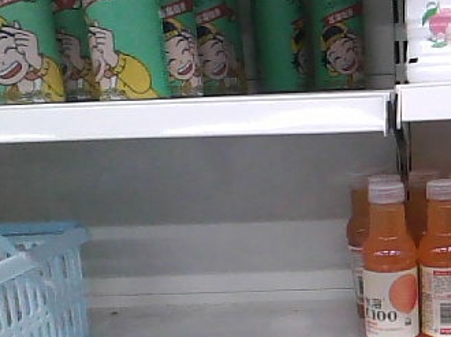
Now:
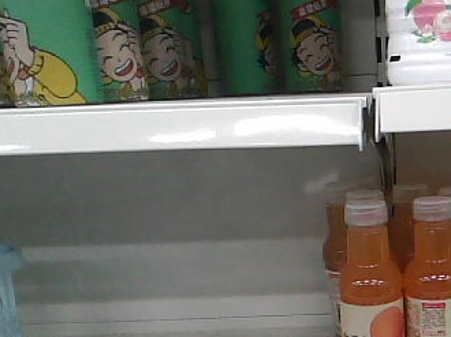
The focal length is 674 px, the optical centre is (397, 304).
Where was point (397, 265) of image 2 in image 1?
[412, 239]
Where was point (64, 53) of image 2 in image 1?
[142, 56]
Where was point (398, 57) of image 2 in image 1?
[415, 60]
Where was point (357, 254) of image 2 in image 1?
[378, 228]
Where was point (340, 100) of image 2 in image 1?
[367, 95]
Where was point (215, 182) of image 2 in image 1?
[250, 169]
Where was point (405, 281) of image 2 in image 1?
[419, 253]
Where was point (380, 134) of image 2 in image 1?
[401, 123]
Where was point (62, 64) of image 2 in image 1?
[139, 65]
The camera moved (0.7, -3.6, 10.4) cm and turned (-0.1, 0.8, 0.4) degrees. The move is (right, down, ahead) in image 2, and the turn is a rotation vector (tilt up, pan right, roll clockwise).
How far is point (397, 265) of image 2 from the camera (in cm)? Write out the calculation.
Same point in image 1: (412, 239)
Lens distortion: small
Without the rotation = (412, 239) rotated by (0.1, -0.8, -0.4) degrees = (402, 238)
Parallax in y = 238 − 265 = -27 px
Pixels from centre = 238 − 304 = -66 px
Depth = (focal length × move down − pixels from centre × move ahead) / parallax = (674 × (-3.6) − (-66) × 10.4) / (-27) = (-2426.4 − (-686.4)) / (-27) = -1740 / (-27) = 64.4 cm
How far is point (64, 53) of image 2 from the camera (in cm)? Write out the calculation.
Same point in image 1: (142, 56)
Lens distortion: too large to triangulate
Depth ≈ 49.8 cm
